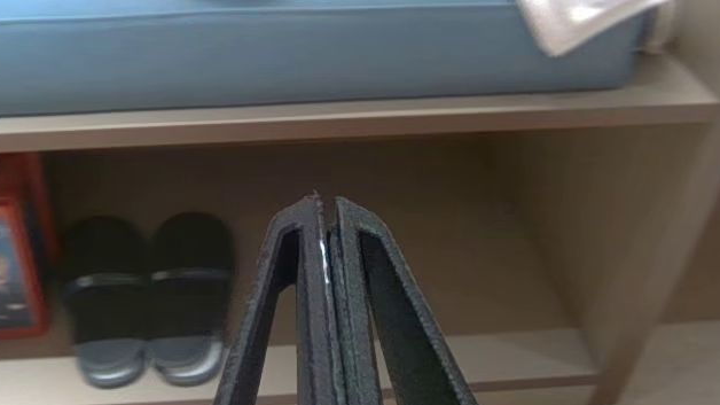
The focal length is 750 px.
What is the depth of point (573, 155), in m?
0.885
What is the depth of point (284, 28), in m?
0.581
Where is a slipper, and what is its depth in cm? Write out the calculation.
Location: (194, 255)
Endpoints: (150, 297), (229, 299)
Size in the image = √((229 - 150)² + (299 - 297)²) = 79 px
Real size ≈ 9.5 cm
Depth = focal length · real size / size in the image = 750 · 9.5 / 79 = 90.2 cm
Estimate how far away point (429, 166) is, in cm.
113.9
